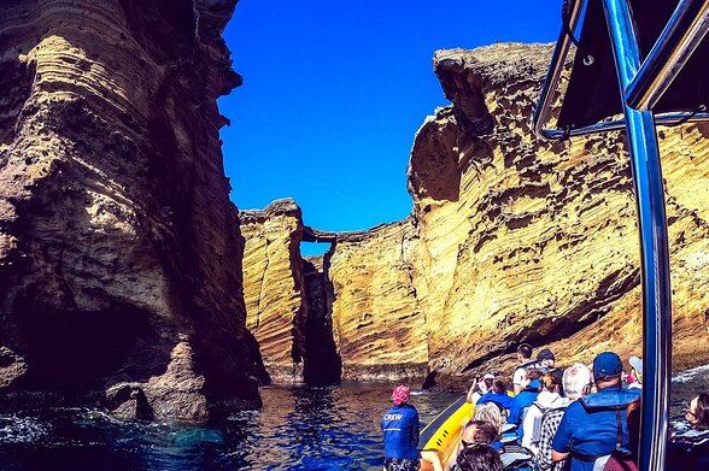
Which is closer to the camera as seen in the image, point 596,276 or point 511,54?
point 596,276

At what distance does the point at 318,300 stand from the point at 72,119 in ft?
98.1

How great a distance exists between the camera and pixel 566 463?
3.40 metres

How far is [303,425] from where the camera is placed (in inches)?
526

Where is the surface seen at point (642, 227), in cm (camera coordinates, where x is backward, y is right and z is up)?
(-157, 76, 2)

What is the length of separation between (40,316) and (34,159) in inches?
126

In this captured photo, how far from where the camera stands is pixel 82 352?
1246 cm

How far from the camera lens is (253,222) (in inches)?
1568

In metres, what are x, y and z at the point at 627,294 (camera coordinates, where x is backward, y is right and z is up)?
(-18.83, 8.61, -1.87)

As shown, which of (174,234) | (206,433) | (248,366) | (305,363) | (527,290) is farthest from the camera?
(305,363)

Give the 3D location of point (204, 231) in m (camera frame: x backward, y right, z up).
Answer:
(-16.26, -4.14, 0.10)

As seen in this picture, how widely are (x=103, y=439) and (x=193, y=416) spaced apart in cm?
248

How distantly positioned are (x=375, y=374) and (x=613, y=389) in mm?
32600

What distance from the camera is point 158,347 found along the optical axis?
12.6 m

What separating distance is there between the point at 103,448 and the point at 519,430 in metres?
6.59

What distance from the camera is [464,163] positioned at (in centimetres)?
2553

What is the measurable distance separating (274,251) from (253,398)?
22283 millimetres

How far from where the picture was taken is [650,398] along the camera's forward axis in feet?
4.94

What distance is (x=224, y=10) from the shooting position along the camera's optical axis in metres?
18.2

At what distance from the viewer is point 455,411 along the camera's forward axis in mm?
8269

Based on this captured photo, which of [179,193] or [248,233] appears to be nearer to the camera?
[179,193]

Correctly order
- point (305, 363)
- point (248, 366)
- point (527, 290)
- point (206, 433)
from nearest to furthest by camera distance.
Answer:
point (206, 433)
point (248, 366)
point (527, 290)
point (305, 363)
